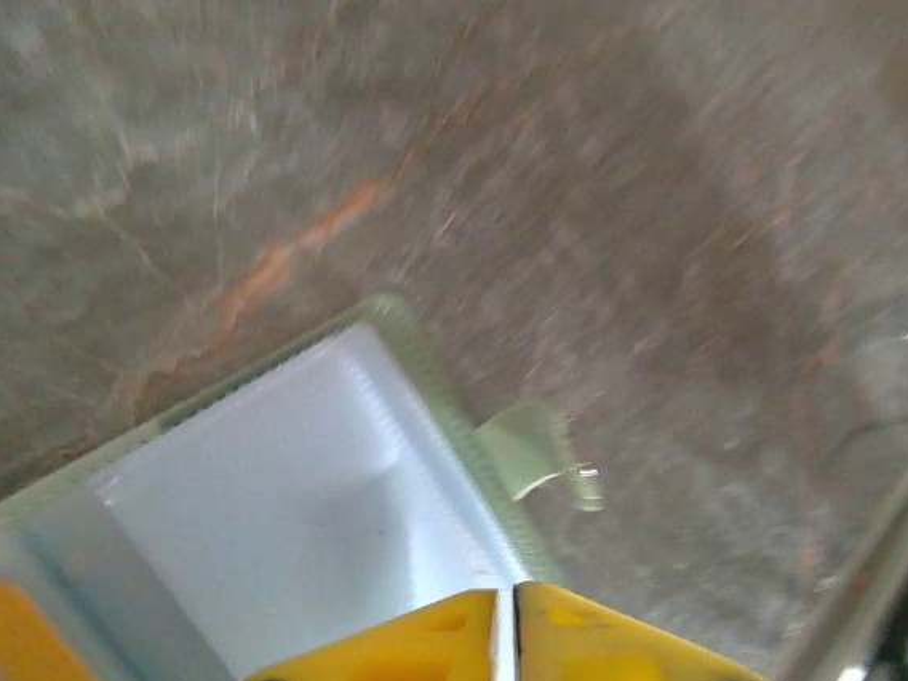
Is the gripper's aim off the whitish pocket located at <267, 480> by no more than 30 mm? (yes/no)
No.
What is the projected distance from the fingertips to the whitish pocket located at <267, 480> along the approach direction (millimeters)?
32
